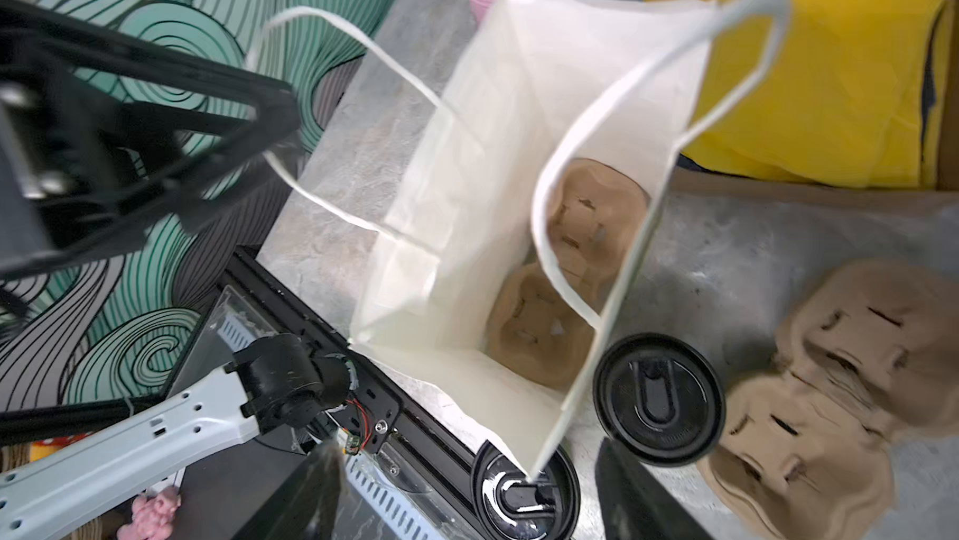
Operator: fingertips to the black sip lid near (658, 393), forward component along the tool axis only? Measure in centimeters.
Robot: About 12.4 centimeters
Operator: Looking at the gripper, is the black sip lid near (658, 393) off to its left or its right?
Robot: Right
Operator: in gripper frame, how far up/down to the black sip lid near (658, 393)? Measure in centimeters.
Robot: 10.8 centimeters down
